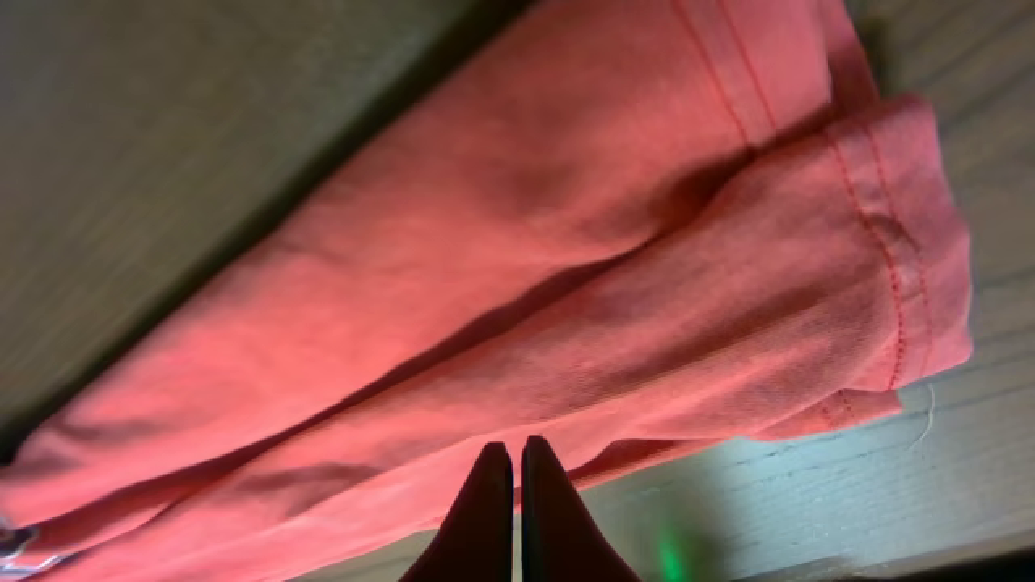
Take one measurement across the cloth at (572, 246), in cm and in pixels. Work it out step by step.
Real size ≈ 23.8 cm
Edges: (107, 373), (936, 148)
Apparent size = √((936 − 107)² + (373 − 148)²) = 859 px
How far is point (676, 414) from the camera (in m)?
0.143
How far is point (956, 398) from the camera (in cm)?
17.8
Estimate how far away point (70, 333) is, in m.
0.180
